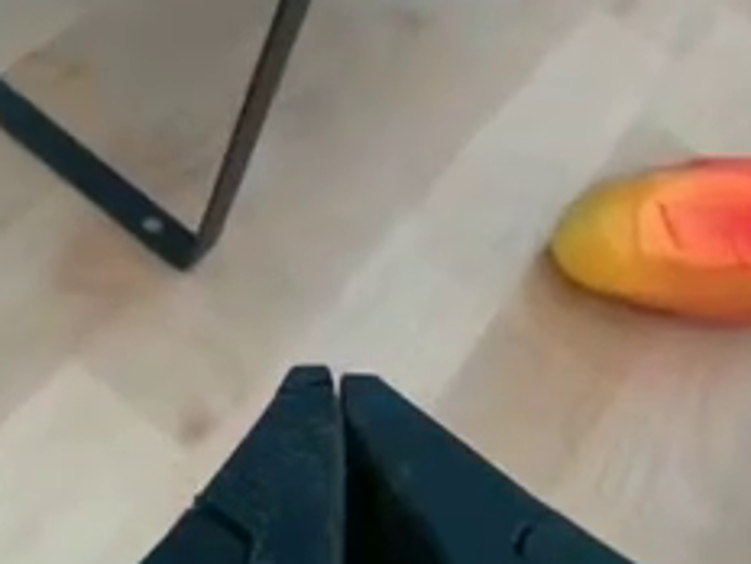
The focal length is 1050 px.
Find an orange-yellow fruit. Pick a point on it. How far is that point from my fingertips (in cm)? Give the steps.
Where the fingertips would meet: pixel (328, 411), depth ≈ 11.0 cm
Orange-yellow fruit: pixel (729, 238), depth ≈ 33.9 cm
Ahead = object depth - fingertip depth = 33.9 - 11.0 = 22.9 cm
Right of the fingertips ≈ 15.2 cm
Down from the fingertips ≈ -1.6 cm
Total distance = sqrt(ahead^2 + right^2 + down^2) = sqrt(22.9^2 + 15.2^2 + (-1.6)^2) = 27.5 cm
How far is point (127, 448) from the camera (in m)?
0.301
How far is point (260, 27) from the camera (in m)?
0.417
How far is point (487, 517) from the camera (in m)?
0.073
